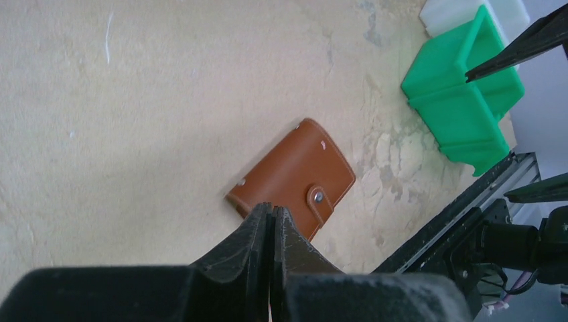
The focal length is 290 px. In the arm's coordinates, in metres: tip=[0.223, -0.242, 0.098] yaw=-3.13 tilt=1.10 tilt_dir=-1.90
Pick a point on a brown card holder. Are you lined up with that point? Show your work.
Brown card holder: at (301, 179)
Where the gripper would land, going straight down: (214, 209)
Gap right in the image ≈ 0.063 m
Gap up in the image ≈ 0.025 m
Image right, in the arm's axes = (cos(yaw), sin(yaw)) = (cos(-3.13), sin(-3.13)) = (-1.000, -0.012)
Image up, in the arm's axes = (-sin(yaw), cos(yaw)) = (0.012, -1.000)
Move = gap right × image right + gap up × image up = 0.063 × (-1.000, -0.012) + 0.025 × (0.012, -1.000) = (-0.063, -0.026) m
Goal = tip + move = (0.223, -0.242) + (-0.063, -0.026) = (0.160, -0.268) m
Distance to move = √((-0.063)² + (-0.026)²) = 0.068 m
Lined up (within 0.02 m)? 0.068 ≥ 0.02, so no
